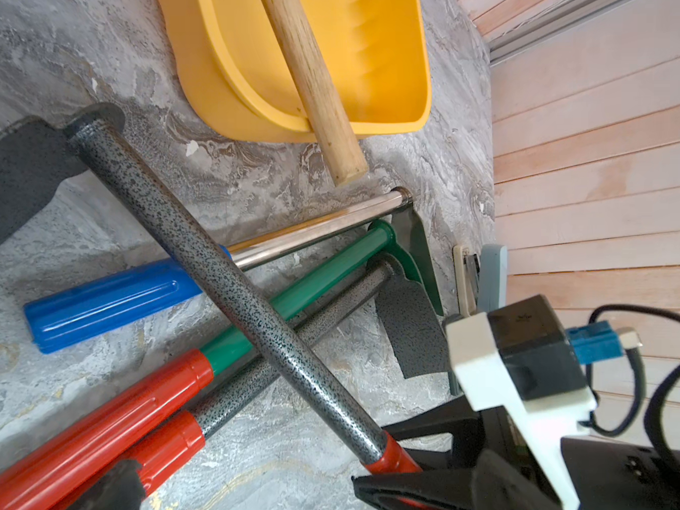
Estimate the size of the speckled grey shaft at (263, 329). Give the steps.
Physical size ≈ 22.2 cm
Edge pixels: (82, 124), (378, 459)
Size in pixels = √((378 - 82)² + (459 - 124)²) = 447 px
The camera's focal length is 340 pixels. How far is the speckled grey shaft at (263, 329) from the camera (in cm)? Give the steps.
Distance from the camera = focal length · physical size / size in pixels = 340 · 22.2 / 447 = 16.9 cm
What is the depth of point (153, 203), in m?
0.162
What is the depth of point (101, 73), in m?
0.200
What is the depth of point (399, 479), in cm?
19.6
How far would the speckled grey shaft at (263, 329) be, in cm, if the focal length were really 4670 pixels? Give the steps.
Distance from the camera = focal length · physical size / size in pixels = 4670 · 22.2 / 447 = 231.9 cm
